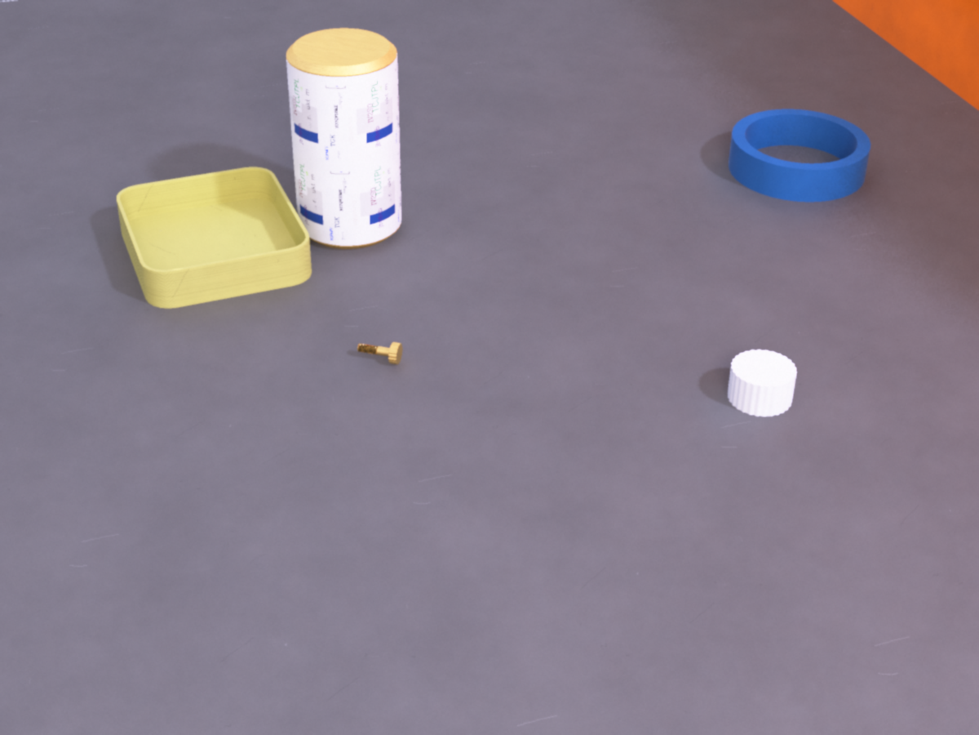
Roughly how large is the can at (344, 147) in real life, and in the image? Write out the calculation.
Physical span ≈ 13.4 cm
Endpoints: (340, 28), (349, 248)
Apparent span = √((349 - 340)² + (248 - 28)²) = 220 px
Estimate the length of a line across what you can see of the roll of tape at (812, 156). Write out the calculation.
Physical span ≈ 9.1 cm
Endpoints: (730, 146), (867, 164)
Apparent span = √((867 - 730)² + (164 - 146)²) = 138 px
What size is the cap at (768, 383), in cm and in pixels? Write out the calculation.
Physical span ≈ 3.4 cm
Endpoints: (729, 379), (793, 387)
Apparent span = √((793 - 729)² + (387 - 379)²) = 64 px
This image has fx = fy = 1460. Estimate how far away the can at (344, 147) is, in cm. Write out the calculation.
Distance from the camera = focal length × physical span / apparent span = 1460 × 13.4 / 220 = 88.9 cm
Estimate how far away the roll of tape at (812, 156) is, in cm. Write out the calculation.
Distance from the camera = focal length × physical span / apparent span = 1460 × 9.1 / 138 = 96.3 cm
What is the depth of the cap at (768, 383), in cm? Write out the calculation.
Distance from the camera = focal length × physical span / apparent span = 1460 × 3.4 / 64 = 77.6 cm
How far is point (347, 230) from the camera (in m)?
0.91
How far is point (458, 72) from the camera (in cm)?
114.5
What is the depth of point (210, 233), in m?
0.93
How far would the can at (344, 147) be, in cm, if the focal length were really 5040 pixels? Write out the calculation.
Distance from the camera = focal length × physical span / apparent span = 5040 × 13.4 / 220 = 307.0 cm
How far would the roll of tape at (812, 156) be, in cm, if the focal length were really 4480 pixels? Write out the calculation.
Distance from the camera = focal length × physical span / apparent span = 4480 × 9.1 / 138 = 295.4 cm
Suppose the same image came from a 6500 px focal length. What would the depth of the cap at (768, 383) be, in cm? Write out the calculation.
Distance from the camera = focal length × physical span / apparent span = 6500 × 3.4 / 64 = 345.3 cm
